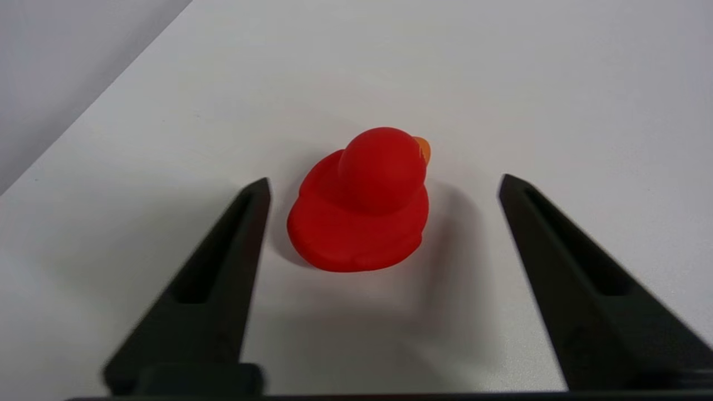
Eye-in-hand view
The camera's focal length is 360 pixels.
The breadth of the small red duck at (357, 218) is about 4.5 cm.
